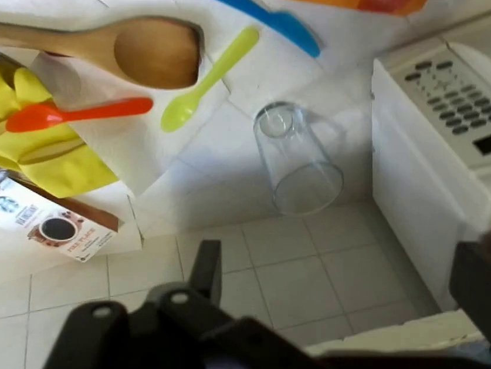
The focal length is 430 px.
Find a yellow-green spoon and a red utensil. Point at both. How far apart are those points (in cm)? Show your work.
Yellow-green spoon: at (181, 108), depth ~ 50.7 cm
Red utensil: at (40, 116), depth ~ 42.6 cm
Difference across the image ~ 12.8 cm
Depth difference = 50.7 - 42.6 = 8.1 cm
Straight-line distance = sqrt(difference across the image**2 + depth difference**2) = sqrt(12.8**2 + 8.1**2) = 15.1 cm
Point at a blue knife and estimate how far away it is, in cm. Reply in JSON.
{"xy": [280, 20], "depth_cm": 46.4}
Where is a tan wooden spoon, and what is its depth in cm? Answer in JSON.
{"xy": [145, 48], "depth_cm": 43.2}
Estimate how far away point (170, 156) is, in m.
0.553
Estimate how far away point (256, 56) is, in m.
0.494
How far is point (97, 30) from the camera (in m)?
0.415
